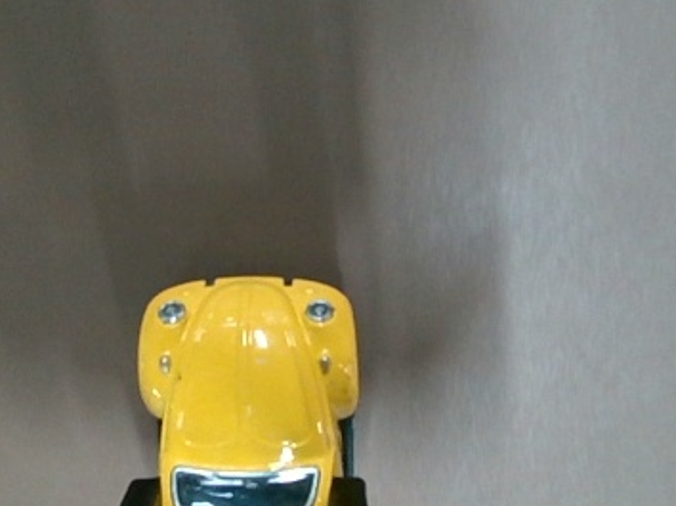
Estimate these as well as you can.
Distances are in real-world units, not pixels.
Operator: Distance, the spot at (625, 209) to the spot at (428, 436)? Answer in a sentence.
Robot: That's roughly 2.7 in.
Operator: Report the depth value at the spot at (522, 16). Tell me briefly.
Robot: 6.0 in.
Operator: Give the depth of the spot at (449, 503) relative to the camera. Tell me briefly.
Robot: Around 7.0 in.
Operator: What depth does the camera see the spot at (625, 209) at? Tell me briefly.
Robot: Approximately 6.4 in.
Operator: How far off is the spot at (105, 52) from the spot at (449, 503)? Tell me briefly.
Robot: Around 5.1 in, point to point.
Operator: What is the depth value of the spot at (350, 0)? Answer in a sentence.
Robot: The camera is 6.0 in from the spot at (350, 0).
